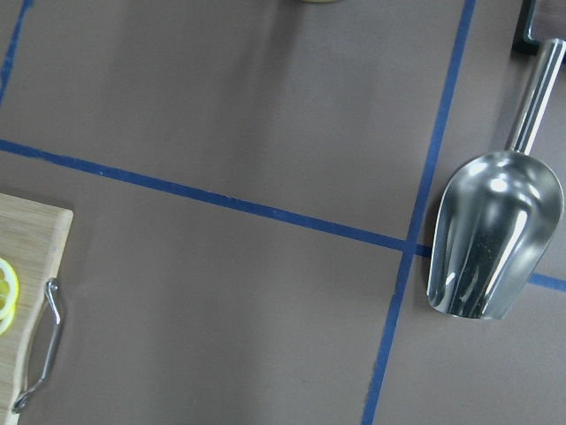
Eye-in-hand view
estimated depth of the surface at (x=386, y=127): 377 millimetres
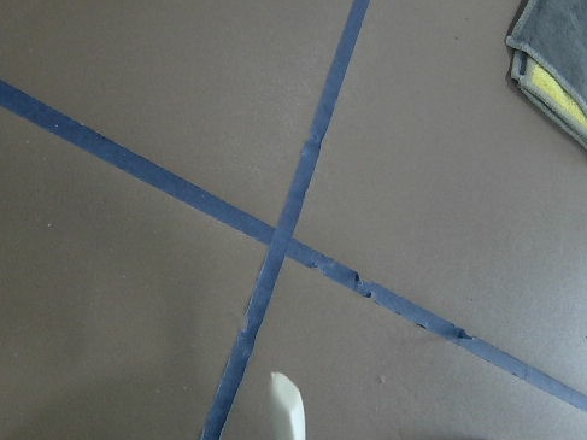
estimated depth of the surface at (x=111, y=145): 241 millimetres
